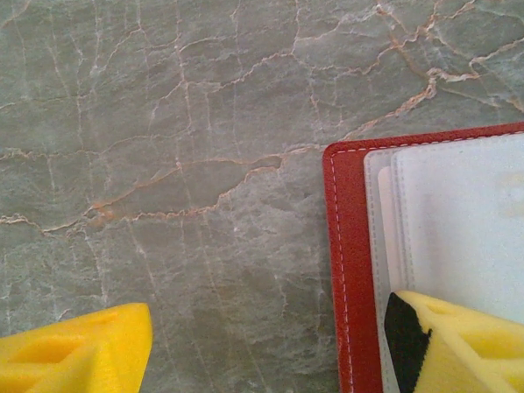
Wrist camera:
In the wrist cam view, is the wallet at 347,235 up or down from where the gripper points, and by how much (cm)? Up by 1.1 cm.
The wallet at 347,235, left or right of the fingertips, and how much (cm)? Right by 2.4 cm.
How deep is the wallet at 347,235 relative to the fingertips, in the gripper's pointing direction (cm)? 2.0 cm.
